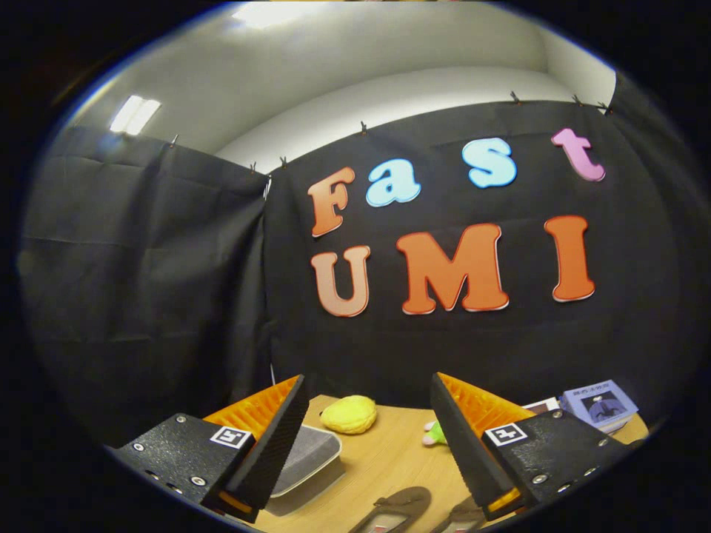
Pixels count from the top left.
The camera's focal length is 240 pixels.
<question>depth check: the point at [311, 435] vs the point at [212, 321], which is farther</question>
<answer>the point at [212, 321]</answer>
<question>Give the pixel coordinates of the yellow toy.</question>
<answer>[349, 414]</answer>
